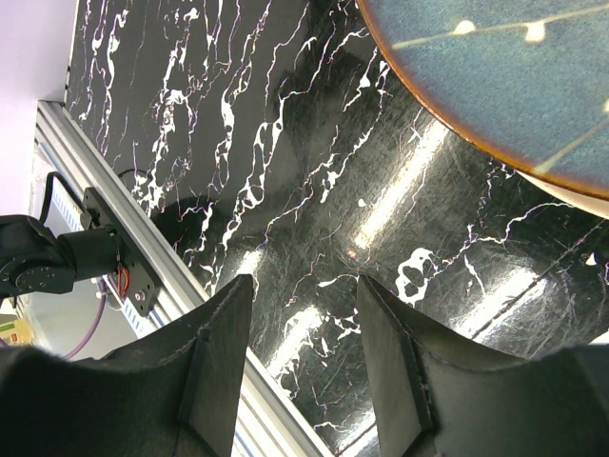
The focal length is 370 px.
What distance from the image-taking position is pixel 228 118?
338 millimetres

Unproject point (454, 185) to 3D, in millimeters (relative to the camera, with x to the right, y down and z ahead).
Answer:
(89, -29, 227)

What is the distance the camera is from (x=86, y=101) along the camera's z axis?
50.3 centimetres

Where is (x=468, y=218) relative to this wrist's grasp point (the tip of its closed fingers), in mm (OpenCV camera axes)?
(99, -28, 76)

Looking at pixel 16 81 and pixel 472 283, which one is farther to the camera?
pixel 16 81

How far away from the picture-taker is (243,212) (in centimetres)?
34.7

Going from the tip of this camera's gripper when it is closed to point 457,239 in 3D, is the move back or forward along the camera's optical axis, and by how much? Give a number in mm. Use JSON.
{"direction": "forward", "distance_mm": 82}

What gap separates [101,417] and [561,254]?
0.731ft

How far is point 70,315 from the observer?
659 mm

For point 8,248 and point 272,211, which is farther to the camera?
point 8,248

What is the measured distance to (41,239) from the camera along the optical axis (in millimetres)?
410

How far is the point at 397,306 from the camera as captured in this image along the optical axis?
10.5cm

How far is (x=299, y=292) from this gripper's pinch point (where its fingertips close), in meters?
0.173

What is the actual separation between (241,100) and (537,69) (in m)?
0.262

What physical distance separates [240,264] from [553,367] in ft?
1.103

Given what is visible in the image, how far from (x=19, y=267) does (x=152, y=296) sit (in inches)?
5.46

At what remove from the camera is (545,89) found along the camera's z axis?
0.341 ft

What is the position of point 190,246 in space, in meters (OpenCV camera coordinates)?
(-0.128, 0.015, 0.406)

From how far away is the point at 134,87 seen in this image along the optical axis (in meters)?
0.425

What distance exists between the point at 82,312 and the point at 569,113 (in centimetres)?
70.8

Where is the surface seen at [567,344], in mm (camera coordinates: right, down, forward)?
(143, 62, 203)

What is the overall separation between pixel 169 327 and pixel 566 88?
0.404 feet

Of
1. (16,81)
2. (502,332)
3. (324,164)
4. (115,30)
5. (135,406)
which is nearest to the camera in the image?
(135,406)

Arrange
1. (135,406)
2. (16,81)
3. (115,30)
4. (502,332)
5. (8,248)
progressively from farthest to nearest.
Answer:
(16,81) > (115,30) > (8,248) > (502,332) > (135,406)

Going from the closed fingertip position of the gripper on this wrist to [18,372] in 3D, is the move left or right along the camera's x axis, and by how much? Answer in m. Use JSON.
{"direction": "left", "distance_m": 0.025}

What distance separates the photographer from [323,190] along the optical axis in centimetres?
28.7

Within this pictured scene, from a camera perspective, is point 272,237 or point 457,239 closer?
point 457,239
